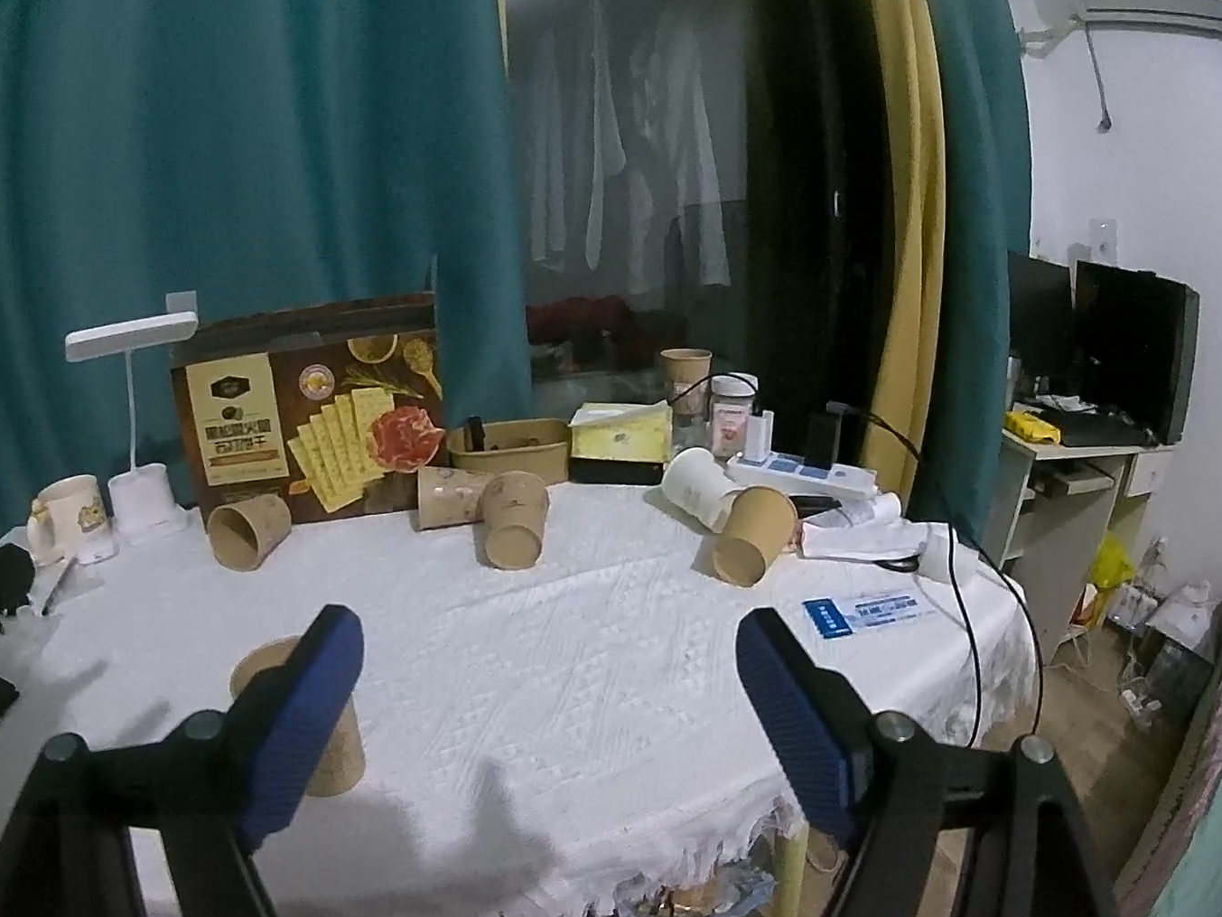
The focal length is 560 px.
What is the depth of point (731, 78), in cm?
111.9
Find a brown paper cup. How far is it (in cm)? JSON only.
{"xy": [760, 524], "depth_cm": 47.0}
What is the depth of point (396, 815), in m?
0.269
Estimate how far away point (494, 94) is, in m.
0.573
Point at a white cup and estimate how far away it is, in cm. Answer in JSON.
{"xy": [695, 483], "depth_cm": 57.5}
